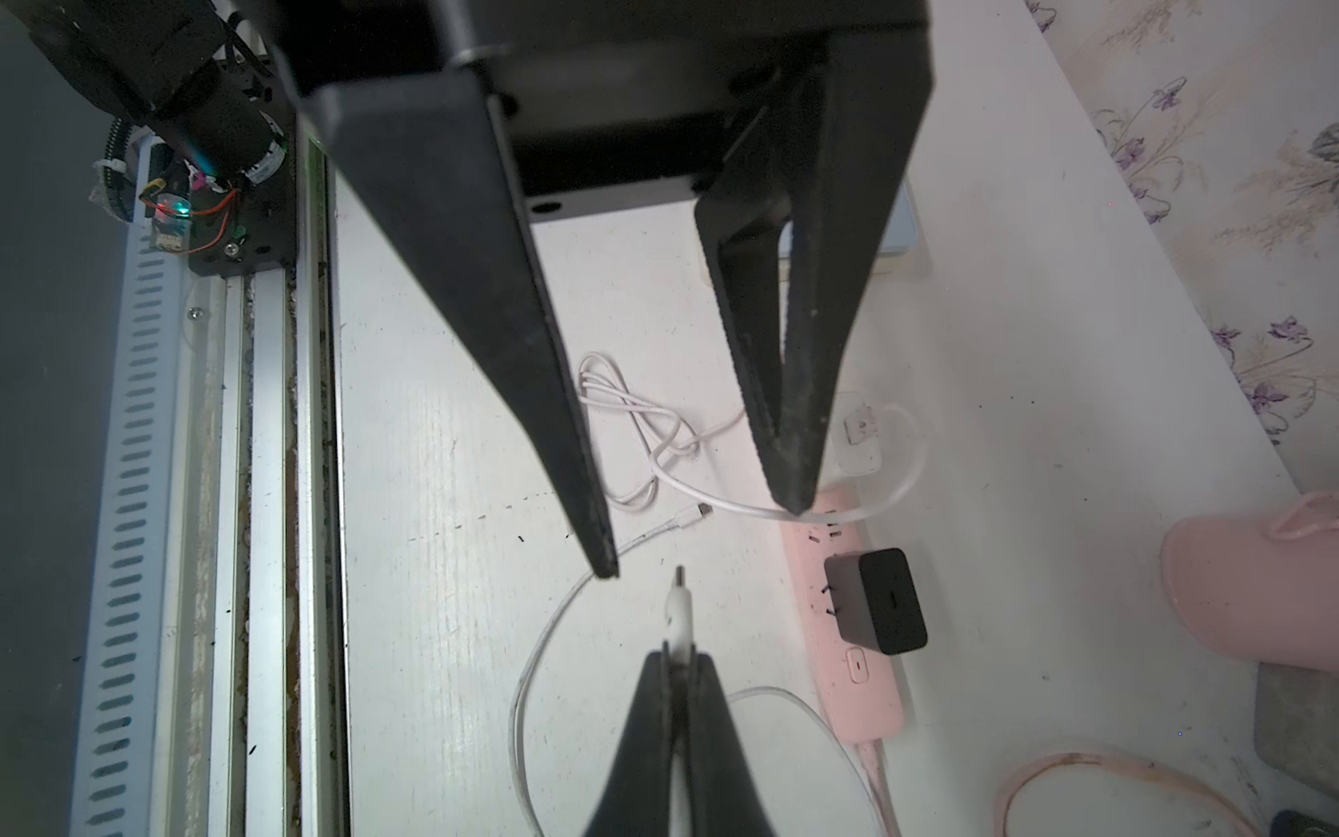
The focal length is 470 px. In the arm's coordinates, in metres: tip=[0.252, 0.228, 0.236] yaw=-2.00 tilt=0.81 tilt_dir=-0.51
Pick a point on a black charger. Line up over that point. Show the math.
Black charger: pixel (876, 600)
Spot straight below the gripper: (646, 621)
Offset right in the image: about 0.117 m
Offset up in the image: about 0.014 m
Image right, in the arm's axes = (cos(yaw), sin(yaw)) = (cos(-2.00), sin(-2.00)) = (-0.416, -0.909)
Image up, in the arm's axes = (-sin(yaw), cos(yaw)) = (0.909, -0.416)
Move = offset right * image right + offset up * image up = 0.117 * (-0.416, -0.909) + 0.014 * (0.909, -0.416) = (-0.036, -0.112) m
New position = tip + move = (0.252, 0.228) + (-0.036, -0.112) = (0.216, 0.116) m
Length of the move = sqrt((-0.036)^2 + (-0.112)^2) = 0.118 m
Lined up to begin with (within 0.02 m)? 0.118 >= 0.02, so no
